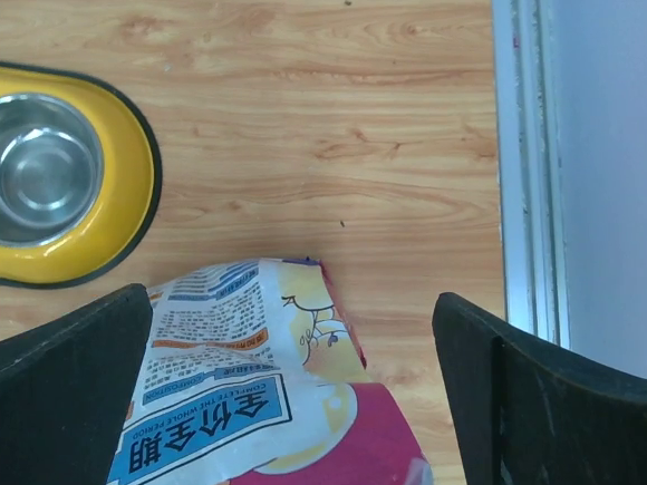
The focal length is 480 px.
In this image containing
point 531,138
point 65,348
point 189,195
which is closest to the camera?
point 65,348

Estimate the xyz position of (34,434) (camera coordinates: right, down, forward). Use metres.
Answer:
(-0.053, 0.035, 0.085)

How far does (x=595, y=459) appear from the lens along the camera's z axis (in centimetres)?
6.5

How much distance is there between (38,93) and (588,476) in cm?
48.8

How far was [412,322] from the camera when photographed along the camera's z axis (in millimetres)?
465

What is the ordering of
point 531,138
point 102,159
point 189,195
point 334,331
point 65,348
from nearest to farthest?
point 65,348 → point 334,331 → point 102,159 → point 189,195 → point 531,138

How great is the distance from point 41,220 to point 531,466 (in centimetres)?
46.8

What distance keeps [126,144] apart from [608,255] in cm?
46.3

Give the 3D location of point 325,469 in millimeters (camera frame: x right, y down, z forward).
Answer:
(0, 81, 171)

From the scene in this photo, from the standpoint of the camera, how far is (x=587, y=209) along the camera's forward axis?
0.488 metres

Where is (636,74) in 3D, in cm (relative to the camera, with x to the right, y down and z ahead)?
(26.7, -14.4, 41.2)

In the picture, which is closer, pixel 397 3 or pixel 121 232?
pixel 121 232

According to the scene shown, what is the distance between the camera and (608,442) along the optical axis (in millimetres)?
62

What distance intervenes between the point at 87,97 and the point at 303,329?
0.322 metres

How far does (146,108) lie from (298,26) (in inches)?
6.87

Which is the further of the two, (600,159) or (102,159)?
(600,159)

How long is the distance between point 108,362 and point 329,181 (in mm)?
371

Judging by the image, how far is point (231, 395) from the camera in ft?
0.702

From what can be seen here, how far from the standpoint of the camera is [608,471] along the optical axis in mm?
63

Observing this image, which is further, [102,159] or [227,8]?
[227,8]

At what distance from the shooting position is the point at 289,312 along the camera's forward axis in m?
0.277

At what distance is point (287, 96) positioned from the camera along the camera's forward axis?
1.565ft

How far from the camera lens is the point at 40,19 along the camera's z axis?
46.9 centimetres
